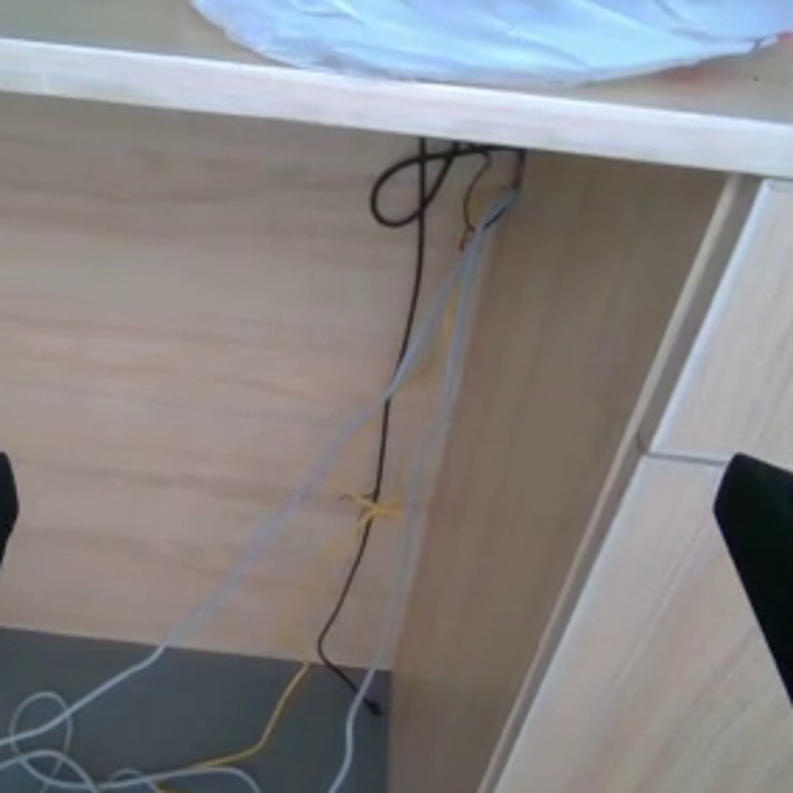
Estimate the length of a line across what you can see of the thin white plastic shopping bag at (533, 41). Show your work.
Actual span ≈ 18.8 cm
Opposite edges: (235, 41), (772, 41)
Span in the image = 772 - 235 = 537 px
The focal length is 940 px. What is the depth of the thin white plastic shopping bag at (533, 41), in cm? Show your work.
Depth = focal length · actual span / span in the image = 940 · 18.8 / 537 = 32.9 cm
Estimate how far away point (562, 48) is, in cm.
30.7
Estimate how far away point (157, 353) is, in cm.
96.5
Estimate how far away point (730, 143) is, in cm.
31.8
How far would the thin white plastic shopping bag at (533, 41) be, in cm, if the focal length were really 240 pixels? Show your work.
Depth = focal length · actual span / span in the image = 240 · 18.8 / 537 = 8.4 cm
